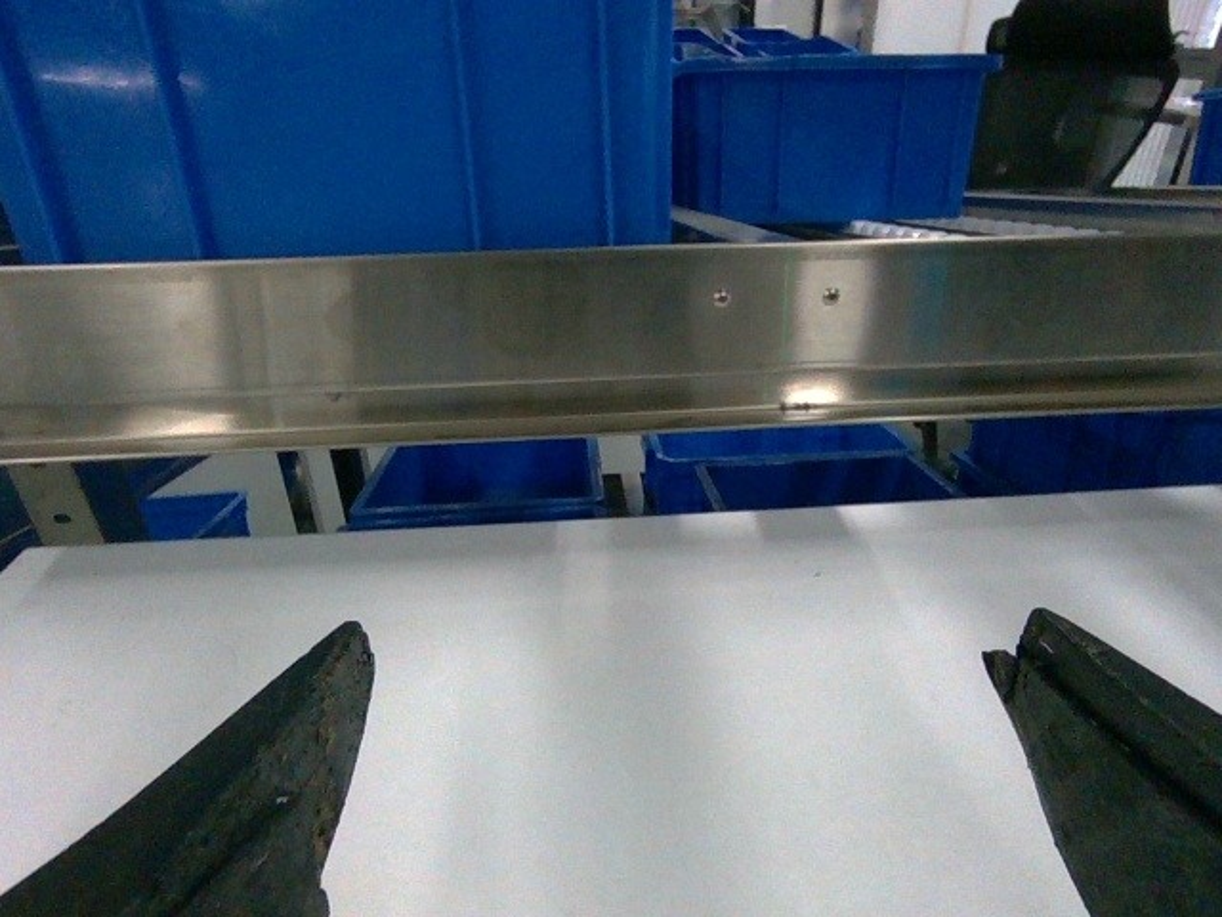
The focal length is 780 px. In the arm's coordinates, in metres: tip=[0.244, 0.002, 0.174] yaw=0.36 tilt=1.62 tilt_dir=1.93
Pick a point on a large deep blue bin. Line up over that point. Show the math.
Large deep blue bin: at (342, 123)
Spot straight below the gripper: below the image
Gap right in the image: about -0.142 m
Gap up in the image: about 0.324 m
Image right, in the arm's axes = (cos(yaw), sin(yaw)) = (cos(0.36), sin(0.36)) = (0.936, 0.352)
Image up, in the arm's axes = (-sin(yaw), cos(yaw)) = (-0.352, 0.936)
Move = gap right * image right + gap up * image up = -0.142 * (0.936, 0.352) + 0.324 * (-0.352, 0.936) = (-0.247, 0.253) m
New position = tip + move = (0.244, 0.002) + (-0.247, 0.253) = (-0.003, 0.255) m
Length of the move = sqrt((-0.247)^2 + 0.253^2) = 0.354 m
Lined up to begin with (within 0.02 m)? 0.354 >= 0.02, so no
